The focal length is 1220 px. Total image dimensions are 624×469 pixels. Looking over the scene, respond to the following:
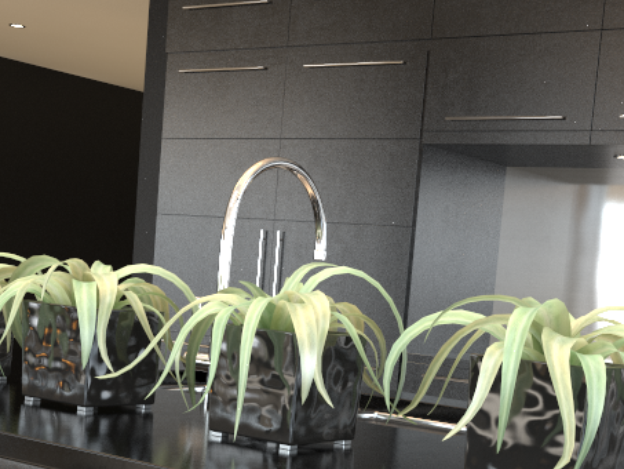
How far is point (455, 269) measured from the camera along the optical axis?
5.10 m

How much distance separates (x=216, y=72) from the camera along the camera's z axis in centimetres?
555

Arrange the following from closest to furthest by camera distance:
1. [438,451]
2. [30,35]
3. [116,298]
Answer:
[438,451] → [116,298] → [30,35]

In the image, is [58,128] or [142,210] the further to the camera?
[58,128]

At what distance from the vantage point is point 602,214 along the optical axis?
5.10 metres

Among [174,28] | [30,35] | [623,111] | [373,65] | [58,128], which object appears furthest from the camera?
[58,128]

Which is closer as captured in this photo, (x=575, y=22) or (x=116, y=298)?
(x=116, y=298)

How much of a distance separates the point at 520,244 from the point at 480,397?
4.10 meters

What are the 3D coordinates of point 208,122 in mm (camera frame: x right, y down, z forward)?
(-455, -485, 5558)

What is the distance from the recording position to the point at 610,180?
5085mm

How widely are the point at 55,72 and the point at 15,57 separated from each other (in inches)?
18.4

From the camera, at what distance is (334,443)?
5.27 ft

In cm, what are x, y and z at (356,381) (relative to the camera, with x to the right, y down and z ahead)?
(6, 19, 160)

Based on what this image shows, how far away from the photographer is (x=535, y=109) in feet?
15.0

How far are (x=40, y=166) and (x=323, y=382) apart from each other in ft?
28.2

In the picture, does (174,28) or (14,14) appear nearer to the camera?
(174,28)

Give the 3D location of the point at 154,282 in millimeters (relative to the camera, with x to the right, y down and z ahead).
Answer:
(-725, 224, 5692)

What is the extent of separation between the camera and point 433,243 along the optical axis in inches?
195

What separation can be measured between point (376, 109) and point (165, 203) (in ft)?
3.95

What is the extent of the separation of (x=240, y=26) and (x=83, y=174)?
16.0 ft

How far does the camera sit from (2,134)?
947 cm

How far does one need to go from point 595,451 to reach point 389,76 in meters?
3.78

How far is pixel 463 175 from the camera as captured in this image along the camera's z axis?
16.8 feet
